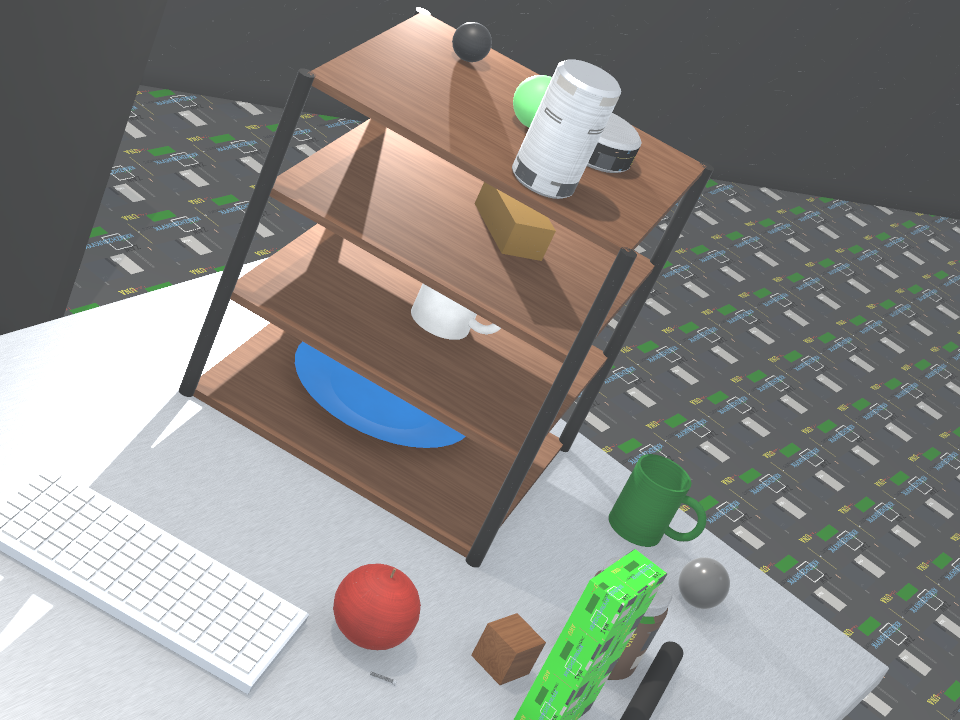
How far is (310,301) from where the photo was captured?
6.591 ft

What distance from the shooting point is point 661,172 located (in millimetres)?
1980

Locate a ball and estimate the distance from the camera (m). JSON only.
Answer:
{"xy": [704, 583], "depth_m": 2.037}

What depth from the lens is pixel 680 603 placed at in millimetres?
2067

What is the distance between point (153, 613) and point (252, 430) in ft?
1.185

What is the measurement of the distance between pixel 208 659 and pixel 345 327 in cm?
44.7

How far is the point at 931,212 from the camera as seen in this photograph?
5.903 meters

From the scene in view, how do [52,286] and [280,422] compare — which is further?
[52,286]

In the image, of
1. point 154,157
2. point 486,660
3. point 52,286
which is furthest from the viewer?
point 154,157

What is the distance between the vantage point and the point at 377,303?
6.763ft

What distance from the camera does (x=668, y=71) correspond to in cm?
513.0

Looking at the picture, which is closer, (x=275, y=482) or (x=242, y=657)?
(x=242, y=657)

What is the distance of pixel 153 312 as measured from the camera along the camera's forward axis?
7.011 feet

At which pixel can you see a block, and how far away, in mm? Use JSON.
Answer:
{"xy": [514, 224], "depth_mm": 1962}

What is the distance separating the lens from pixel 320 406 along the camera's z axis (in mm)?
2093

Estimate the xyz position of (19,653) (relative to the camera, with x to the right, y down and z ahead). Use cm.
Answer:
(-39.8, 25.4, 161.6)

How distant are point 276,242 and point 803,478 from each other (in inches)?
50.77

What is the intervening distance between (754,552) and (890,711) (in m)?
0.450

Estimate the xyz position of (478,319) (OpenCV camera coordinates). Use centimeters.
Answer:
(-0.2, -4.6, 212.0)
